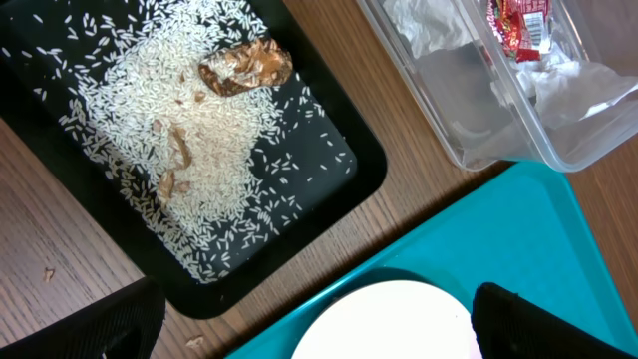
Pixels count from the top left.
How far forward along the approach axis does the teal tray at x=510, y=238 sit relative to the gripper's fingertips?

I'd say 7.5 in.

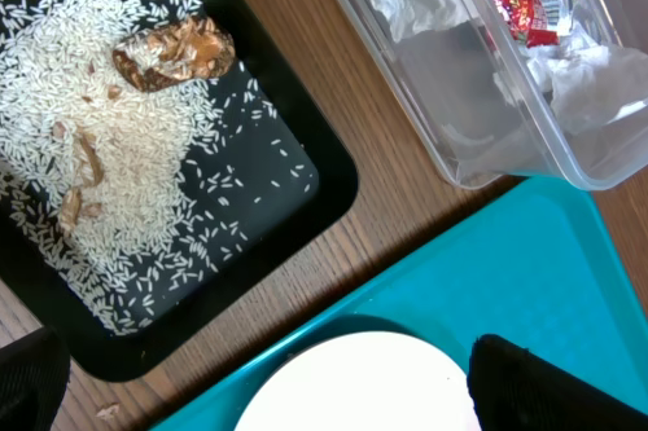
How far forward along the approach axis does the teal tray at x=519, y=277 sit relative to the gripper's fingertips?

I'd say 7.5 in.

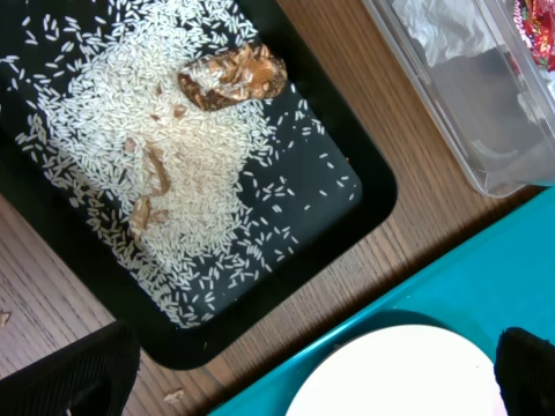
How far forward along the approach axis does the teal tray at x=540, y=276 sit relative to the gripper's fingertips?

I'd say 7.5 in.

